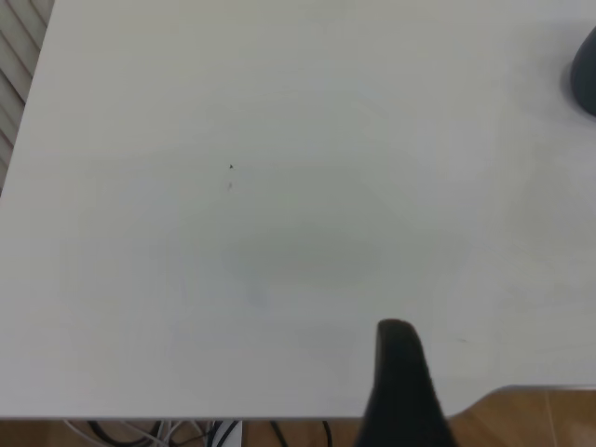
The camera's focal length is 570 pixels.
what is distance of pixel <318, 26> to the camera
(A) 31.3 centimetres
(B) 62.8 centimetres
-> (B)
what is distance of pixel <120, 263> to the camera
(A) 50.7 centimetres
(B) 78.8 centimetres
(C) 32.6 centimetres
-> (A)
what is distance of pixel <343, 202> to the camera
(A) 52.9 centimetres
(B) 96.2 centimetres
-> (A)
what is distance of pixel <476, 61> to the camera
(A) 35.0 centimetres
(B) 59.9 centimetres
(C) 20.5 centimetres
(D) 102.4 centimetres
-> (B)
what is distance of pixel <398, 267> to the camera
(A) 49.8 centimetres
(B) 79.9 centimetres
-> (A)
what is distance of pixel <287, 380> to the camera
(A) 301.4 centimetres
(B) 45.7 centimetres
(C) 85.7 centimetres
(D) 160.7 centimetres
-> (B)
